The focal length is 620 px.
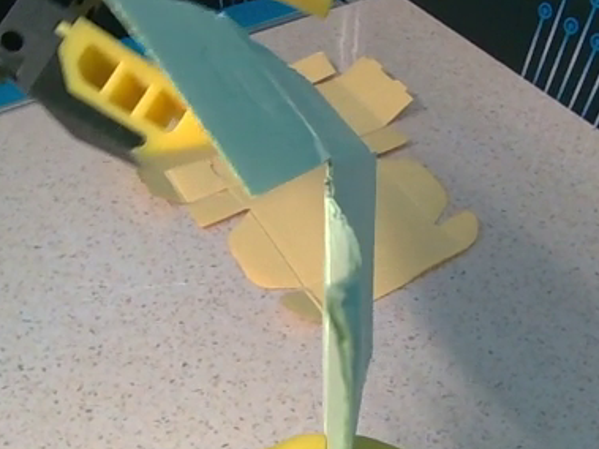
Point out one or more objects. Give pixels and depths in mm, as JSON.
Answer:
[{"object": "yellow cut-outs", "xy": [403, 225], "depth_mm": 570}]

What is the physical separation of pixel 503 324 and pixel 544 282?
0.064 metres

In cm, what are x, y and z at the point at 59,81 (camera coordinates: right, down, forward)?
(-6.7, -4.0, 17.6)

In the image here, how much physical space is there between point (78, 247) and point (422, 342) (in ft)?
1.012

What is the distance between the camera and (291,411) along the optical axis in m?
0.447

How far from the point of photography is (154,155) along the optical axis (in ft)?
0.624

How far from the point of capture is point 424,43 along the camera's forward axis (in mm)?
783

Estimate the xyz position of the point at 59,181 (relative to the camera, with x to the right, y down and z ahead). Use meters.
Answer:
(-0.232, -0.042, 0.609)

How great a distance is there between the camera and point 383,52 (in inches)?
30.22

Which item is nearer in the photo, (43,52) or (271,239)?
(43,52)

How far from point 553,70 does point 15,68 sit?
2.127 feet

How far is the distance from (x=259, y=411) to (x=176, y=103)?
308mm

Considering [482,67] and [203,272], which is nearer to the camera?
[203,272]

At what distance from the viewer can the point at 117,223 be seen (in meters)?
0.572

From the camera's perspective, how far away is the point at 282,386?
0.461 meters

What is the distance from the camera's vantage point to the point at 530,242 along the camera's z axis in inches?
21.96

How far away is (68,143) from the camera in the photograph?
647 mm

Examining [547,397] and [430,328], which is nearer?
[547,397]
